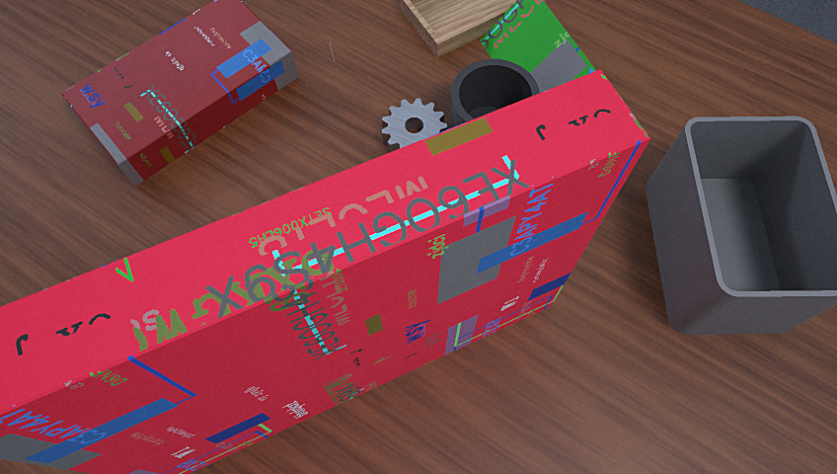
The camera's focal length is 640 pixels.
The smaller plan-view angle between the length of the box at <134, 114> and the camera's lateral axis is 41 degrees.
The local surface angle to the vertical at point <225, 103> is 0 degrees.
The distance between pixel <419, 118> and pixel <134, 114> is 18.4 centimetres.
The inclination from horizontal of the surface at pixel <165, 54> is 0 degrees.
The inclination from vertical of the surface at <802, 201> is 0 degrees.
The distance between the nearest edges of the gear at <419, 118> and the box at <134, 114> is 7.5 centimetres.
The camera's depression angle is 66 degrees.
